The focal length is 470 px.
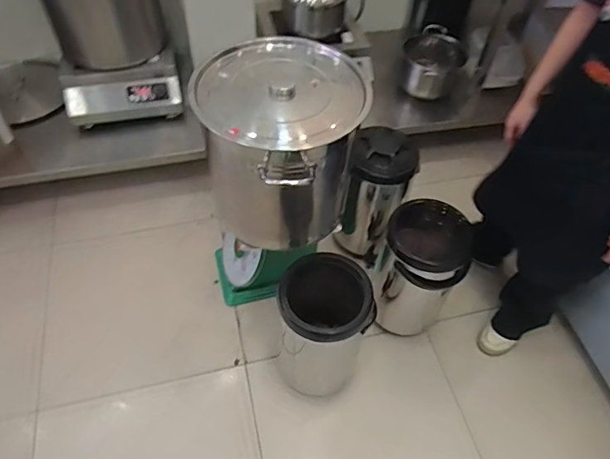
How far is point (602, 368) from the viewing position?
138.6 cm

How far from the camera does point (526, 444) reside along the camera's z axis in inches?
55.93

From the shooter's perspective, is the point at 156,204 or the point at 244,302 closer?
the point at 244,302

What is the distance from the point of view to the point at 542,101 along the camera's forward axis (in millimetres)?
1061

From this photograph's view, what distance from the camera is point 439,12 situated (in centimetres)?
211.3

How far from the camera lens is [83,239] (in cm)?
174.9

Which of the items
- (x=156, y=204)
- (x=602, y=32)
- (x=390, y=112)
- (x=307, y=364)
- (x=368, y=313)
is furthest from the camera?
(x=390, y=112)

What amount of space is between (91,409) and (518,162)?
1361mm

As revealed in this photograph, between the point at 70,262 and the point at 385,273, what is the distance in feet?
3.726

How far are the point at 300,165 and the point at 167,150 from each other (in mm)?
962

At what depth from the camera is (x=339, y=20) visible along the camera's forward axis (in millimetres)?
1861

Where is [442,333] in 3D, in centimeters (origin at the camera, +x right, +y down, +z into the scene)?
(44.6, 33.8, 151.0)

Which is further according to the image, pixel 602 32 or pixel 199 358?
pixel 199 358

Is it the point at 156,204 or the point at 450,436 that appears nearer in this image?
the point at 450,436

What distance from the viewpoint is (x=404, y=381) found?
1.434m

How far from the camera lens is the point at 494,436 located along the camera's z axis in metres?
1.437

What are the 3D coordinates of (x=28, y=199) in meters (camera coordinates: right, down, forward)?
(-1.036, -0.110, 1.781)

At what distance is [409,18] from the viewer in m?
2.186

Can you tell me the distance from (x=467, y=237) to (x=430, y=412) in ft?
1.900

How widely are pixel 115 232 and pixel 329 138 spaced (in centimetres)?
107.6

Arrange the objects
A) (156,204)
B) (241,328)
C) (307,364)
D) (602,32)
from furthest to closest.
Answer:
1. (156,204)
2. (241,328)
3. (307,364)
4. (602,32)

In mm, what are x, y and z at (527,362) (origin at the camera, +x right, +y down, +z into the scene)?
(701, 418, 1463)

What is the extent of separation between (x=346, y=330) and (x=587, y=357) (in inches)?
33.72
